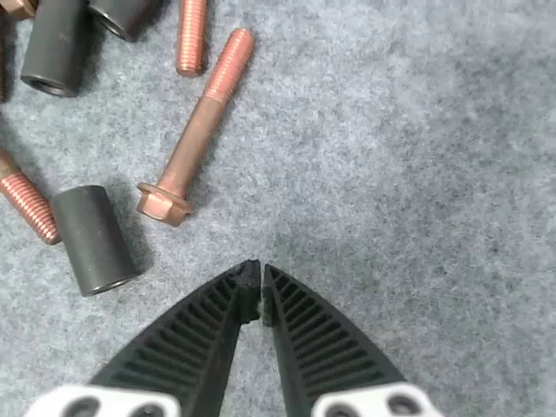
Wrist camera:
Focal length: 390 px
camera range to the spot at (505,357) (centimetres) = 13
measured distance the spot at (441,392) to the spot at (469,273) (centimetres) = 4
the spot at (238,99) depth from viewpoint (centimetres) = 15
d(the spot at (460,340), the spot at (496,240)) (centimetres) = 4
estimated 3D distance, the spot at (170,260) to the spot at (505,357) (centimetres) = 12
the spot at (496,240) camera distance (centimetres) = 14
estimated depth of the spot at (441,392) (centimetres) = 13
